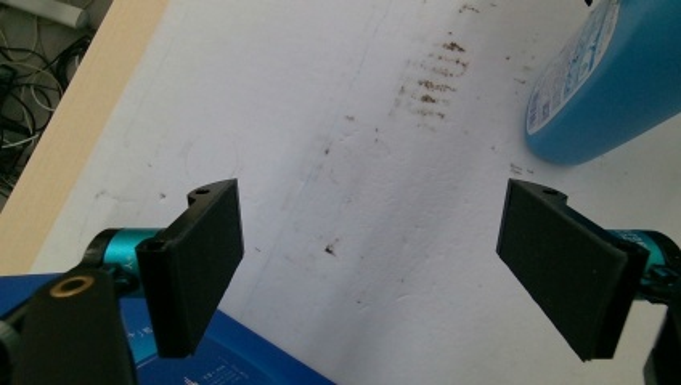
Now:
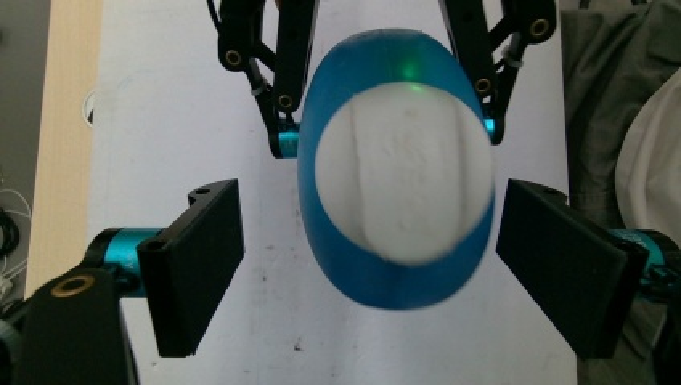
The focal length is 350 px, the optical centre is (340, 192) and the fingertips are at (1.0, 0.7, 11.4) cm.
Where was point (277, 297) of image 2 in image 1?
[332, 179]
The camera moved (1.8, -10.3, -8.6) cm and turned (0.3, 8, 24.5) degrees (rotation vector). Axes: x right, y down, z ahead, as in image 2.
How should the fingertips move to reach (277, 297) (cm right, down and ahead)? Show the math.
Same point in image 1: (332, 179)
Lens distortion: small
Corrected for the turn = (332, 179) rotated by (-0.3, -8, -24.5) degrees = (280, 196)
Disparity in y = 196 − 297 = -101 px
Pixels from centre = 196 − 192 = 4 px
Depth = (focal length × move down − pixels from centre × move ahead) ÷ disparity = (350 × (-10.3) − 4 × (-8.6)) ÷ (-101) = (-3605 − (-34.4)) ÷ (-101) = -3570.6 ÷ (-101) = 35.4 cm
Right of the camera ≈ -6.5 cm
Down from the camera ≈ 10.7 cm
From the fingertips = (right, down, depth) − fingertips = (-6.5, 10.7, 35.4) − (1.0, 0.7, 11.4) = (-7.5, 10.0, 24.0) cm
If I closed now, would that point be between the fingertips? no
